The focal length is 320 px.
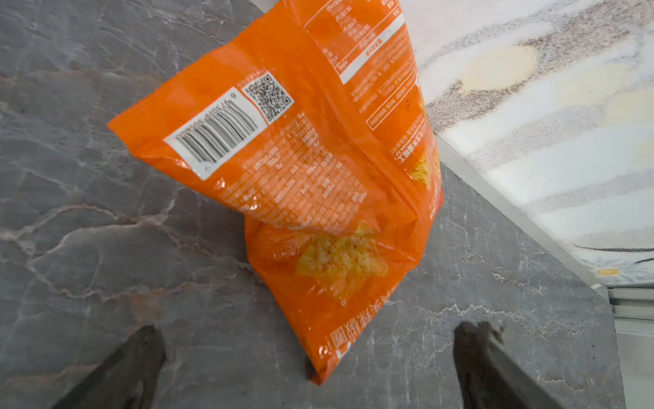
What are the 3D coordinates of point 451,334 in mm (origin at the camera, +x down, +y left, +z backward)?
(72, -75, -212)

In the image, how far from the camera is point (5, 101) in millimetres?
92

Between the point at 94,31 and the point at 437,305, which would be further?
the point at 437,305

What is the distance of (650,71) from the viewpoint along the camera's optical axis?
19.9cm

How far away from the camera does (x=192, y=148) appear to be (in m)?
0.094

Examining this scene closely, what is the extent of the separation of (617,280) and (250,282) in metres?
0.478

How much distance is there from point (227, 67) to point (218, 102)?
1.4 centimetres

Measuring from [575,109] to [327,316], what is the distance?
0.224 metres

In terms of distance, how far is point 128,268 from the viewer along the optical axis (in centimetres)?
10.8

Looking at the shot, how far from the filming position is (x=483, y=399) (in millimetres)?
95

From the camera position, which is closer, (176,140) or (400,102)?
(176,140)

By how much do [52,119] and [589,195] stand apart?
38.8cm

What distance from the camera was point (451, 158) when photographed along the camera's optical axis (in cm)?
27.3

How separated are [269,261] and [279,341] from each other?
33mm

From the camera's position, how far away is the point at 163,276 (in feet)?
0.376

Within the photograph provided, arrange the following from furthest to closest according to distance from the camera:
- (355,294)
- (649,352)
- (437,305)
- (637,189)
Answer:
(649,352)
(637,189)
(437,305)
(355,294)

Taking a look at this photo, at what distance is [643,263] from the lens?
1.254 ft

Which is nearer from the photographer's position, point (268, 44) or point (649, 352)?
point (268, 44)

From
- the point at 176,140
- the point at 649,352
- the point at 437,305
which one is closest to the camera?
the point at 176,140

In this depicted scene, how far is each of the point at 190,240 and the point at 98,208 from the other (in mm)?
34

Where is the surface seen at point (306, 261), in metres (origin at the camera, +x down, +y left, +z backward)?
(0.021, 0.009, -0.132)

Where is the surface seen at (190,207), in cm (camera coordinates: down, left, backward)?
(0.1, 5.5, -12.4)

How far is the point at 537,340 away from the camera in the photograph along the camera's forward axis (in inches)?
10.83
